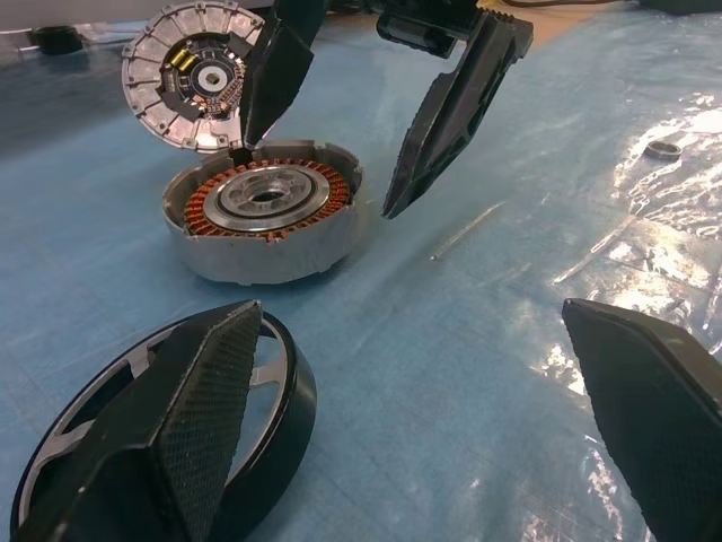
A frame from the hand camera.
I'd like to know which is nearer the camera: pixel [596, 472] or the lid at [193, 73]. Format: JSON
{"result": "pixel [596, 472]"}
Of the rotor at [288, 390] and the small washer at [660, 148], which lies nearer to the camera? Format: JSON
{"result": "rotor"}
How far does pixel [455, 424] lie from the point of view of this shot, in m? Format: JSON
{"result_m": 0.146}
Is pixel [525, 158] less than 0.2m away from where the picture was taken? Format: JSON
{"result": false}
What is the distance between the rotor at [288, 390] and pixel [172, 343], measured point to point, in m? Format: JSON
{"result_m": 0.047}
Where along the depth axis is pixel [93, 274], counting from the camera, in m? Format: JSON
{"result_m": 0.221}
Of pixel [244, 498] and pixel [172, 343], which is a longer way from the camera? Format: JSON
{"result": "pixel [244, 498]"}
